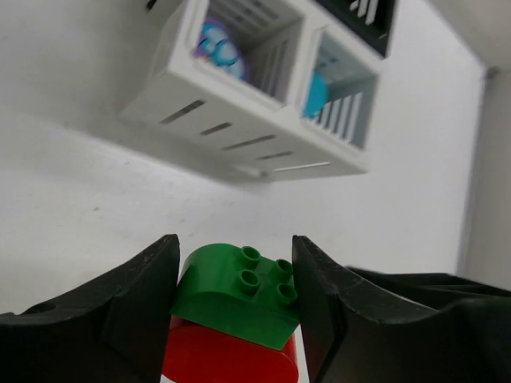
(1) What's the actual width across the green brick near (236,292) (m)?
Solution: Approximately 0.048m.
(2) Tell me the distance from the viewpoint to the green brick near (236,292). Report lengths in m.
Solution: Depth: 0.123m.
